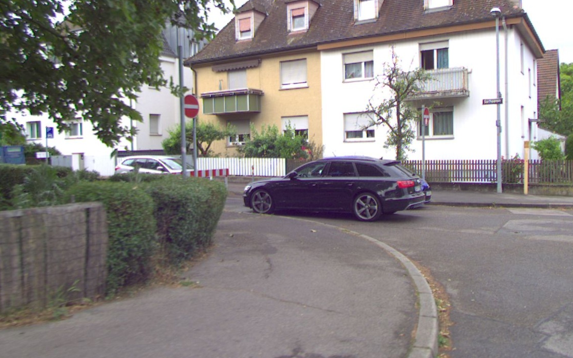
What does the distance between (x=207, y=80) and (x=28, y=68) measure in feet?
70.8

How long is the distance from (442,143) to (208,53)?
1435 centimetres

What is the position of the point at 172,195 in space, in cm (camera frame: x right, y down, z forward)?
(-132, 18, 582)

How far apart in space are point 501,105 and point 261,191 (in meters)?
13.0

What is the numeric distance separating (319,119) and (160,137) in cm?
1340

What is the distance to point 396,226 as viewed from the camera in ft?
36.1

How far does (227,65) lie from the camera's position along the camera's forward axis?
28286 millimetres

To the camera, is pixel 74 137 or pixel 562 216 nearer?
pixel 562 216

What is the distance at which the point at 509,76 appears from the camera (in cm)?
2103

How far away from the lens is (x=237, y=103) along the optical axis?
1061 inches

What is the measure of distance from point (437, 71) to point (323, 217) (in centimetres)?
1200

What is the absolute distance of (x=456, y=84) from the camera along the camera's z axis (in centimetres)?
2126

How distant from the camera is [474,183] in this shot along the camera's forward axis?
18310 mm

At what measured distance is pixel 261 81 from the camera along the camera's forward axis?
27446mm

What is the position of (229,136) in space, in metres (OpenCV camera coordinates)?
(-3.32, -2.33, 29.02)

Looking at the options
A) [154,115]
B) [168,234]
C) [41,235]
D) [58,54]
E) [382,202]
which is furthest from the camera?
[154,115]

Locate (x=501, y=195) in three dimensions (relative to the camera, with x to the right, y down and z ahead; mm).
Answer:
(7030, 506, 16768)

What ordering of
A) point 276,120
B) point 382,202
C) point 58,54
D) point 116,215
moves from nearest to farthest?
point 116,215 → point 58,54 → point 382,202 → point 276,120

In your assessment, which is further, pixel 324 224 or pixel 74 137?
pixel 74 137

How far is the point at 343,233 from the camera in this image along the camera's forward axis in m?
9.08

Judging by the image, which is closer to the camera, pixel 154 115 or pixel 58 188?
pixel 58 188

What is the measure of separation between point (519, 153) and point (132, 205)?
65.1 feet

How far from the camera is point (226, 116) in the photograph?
94.6 feet
